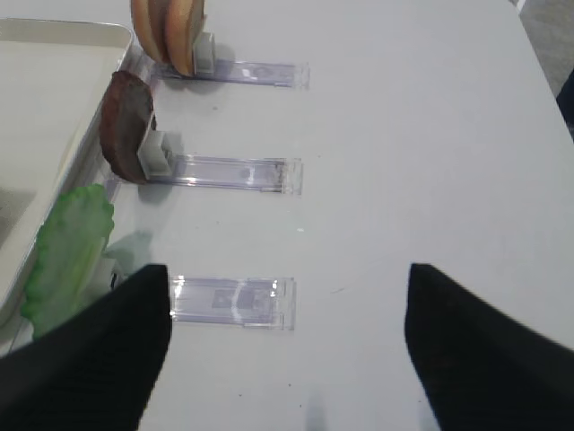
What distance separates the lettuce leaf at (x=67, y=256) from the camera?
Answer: 0.265 m
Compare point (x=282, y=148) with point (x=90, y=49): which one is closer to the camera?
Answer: Point (x=282, y=148)
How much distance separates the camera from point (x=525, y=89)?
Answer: 0.497 m
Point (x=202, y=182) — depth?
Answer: 0.401 m
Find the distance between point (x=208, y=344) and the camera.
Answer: 0.313 m
